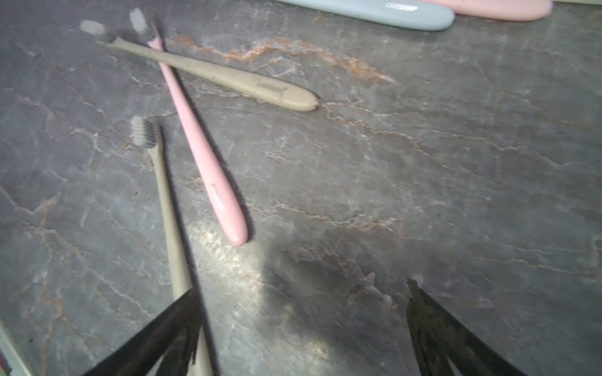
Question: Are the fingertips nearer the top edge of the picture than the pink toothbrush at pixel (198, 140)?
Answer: nope

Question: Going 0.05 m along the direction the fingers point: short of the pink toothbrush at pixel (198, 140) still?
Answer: yep

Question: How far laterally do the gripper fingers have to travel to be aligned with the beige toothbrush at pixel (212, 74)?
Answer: left: 64 mm

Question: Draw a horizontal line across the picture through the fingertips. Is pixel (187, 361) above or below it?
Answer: below

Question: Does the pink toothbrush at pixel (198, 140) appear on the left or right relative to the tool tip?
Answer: left

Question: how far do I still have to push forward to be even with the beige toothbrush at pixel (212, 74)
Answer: 99 mm

